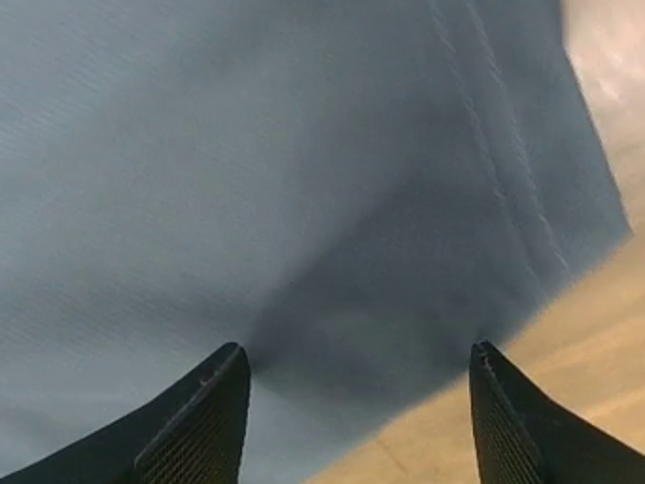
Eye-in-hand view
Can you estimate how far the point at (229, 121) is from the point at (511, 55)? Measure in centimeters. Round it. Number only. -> 6
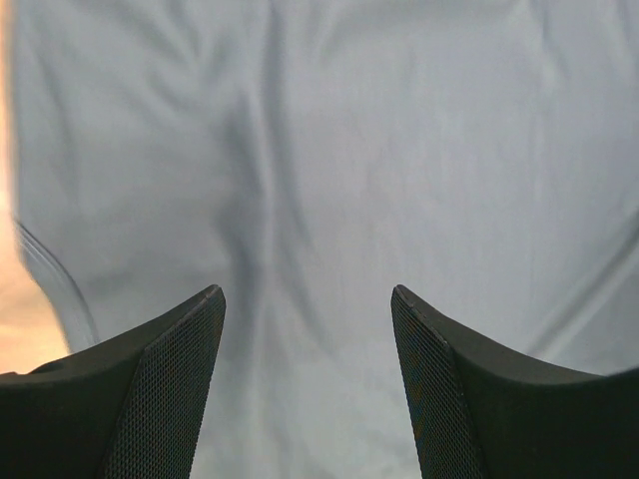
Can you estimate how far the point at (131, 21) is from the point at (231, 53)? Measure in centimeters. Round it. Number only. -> 5
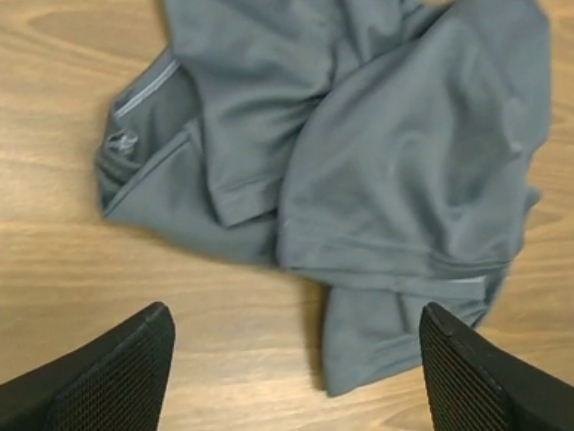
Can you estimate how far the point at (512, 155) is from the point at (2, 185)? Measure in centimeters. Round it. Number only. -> 26
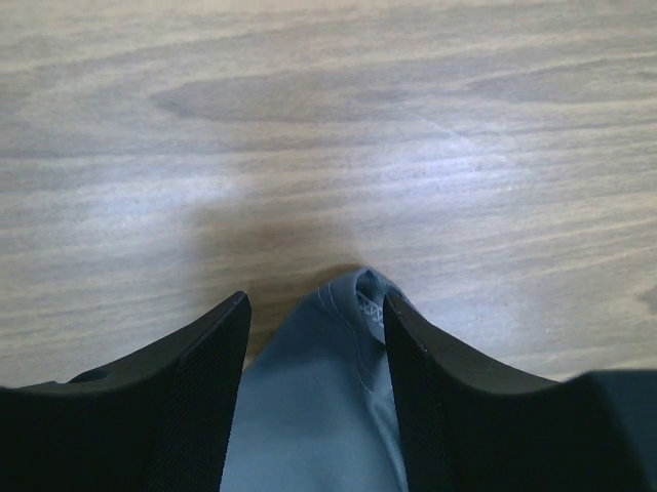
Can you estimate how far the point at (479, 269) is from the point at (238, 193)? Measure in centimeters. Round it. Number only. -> 10
